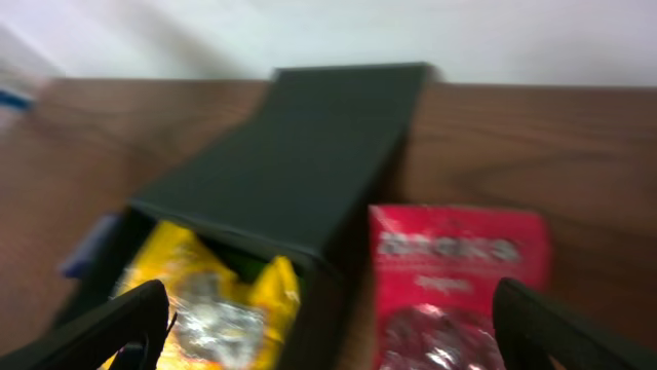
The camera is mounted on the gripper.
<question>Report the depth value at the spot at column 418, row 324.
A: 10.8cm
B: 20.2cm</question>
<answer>B</answer>
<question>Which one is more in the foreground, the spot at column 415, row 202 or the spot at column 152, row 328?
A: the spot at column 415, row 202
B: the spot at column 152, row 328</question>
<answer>B</answer>
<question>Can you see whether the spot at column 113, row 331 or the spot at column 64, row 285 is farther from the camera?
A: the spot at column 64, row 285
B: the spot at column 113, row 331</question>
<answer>A</answer>
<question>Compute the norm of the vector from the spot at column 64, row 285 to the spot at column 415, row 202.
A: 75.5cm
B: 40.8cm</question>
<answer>B</answer>
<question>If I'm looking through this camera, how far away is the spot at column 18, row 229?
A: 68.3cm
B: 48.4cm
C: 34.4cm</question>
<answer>B</answer>
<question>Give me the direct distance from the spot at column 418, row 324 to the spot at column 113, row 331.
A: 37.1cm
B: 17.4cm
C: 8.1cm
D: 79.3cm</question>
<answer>B</answer>
